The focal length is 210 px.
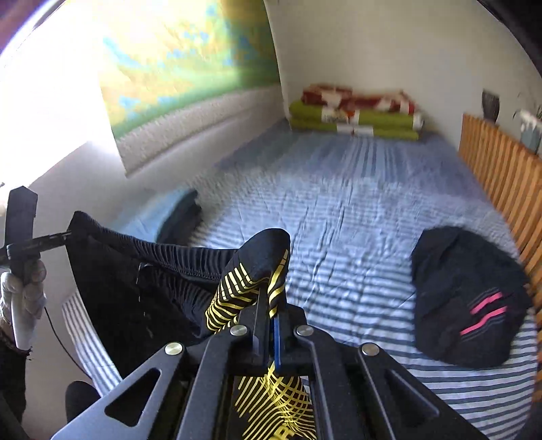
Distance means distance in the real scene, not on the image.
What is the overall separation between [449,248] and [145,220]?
798 mm

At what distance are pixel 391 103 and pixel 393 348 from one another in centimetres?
126.8

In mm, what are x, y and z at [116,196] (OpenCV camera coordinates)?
(-597, -144, 627)

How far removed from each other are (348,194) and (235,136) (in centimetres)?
87.0

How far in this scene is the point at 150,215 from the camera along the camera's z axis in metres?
0.552

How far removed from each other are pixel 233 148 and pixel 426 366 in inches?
52.27

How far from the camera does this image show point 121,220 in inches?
21.77

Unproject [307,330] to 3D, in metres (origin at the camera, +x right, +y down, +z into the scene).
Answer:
(0.014, 0.038, 0.076)

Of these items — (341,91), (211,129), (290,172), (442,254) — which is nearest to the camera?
(442,254)

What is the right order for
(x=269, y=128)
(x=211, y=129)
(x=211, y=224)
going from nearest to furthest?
(x=211, y=224) → (x=211, y=129) → (x=269, y=128)

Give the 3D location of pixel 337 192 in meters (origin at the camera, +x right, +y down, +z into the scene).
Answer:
(0.211, -0.136, 0.640)

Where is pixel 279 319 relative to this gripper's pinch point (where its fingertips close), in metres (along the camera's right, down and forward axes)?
(0.002, 0.000, -0.044)

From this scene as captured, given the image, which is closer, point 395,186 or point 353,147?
point 395,186

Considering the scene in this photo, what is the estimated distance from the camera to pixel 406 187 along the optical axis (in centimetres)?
60.4

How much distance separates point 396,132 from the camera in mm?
985

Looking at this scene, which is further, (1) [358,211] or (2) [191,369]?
(1) [358,211]

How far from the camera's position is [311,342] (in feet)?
0.227

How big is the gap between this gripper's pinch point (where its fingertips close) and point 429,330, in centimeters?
32.0

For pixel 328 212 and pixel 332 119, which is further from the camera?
pixel 332 119

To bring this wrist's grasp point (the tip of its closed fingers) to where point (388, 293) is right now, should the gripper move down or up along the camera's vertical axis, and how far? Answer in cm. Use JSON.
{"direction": "down", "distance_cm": 7.8}

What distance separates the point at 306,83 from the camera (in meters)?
1.400

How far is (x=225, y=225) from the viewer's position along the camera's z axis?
23.79 inches

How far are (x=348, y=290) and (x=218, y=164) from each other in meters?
0.933

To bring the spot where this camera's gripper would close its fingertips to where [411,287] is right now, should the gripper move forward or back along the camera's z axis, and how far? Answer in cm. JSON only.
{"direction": "forward", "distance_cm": 20.9}

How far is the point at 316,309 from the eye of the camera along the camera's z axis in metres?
0.363

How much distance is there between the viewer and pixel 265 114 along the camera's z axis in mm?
1406

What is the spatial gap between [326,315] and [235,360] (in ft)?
1.056
